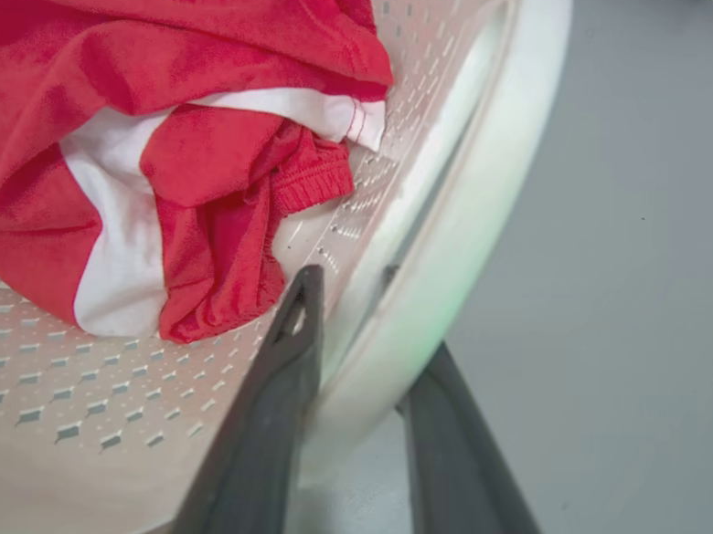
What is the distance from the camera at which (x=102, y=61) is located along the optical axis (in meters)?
0.156

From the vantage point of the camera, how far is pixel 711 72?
411 millimetres

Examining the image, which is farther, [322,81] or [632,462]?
[632,462]

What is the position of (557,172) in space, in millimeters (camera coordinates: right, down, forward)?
(179, -86, 404)

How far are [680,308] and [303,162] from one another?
1.288 feet

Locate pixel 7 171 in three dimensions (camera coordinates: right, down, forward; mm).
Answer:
(-122, -34, 149)

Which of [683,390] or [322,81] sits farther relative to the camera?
[683,390]

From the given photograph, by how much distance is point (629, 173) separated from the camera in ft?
1.337

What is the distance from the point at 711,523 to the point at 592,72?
1.398 ft

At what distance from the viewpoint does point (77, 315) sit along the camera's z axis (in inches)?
6.81

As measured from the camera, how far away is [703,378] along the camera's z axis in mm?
411

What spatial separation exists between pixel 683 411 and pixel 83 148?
1.641ft

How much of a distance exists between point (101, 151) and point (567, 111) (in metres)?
0.382

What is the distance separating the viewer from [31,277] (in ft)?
0.556

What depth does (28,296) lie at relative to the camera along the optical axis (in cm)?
17.3

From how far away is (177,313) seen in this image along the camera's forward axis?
0.621 feet

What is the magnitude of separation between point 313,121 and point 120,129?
0.077m

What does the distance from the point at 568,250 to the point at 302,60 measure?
315 millimetres

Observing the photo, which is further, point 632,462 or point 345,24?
point 632,462

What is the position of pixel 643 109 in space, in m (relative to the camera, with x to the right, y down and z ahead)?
(0.263, -0.145, 0.408)

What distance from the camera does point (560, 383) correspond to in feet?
1.312
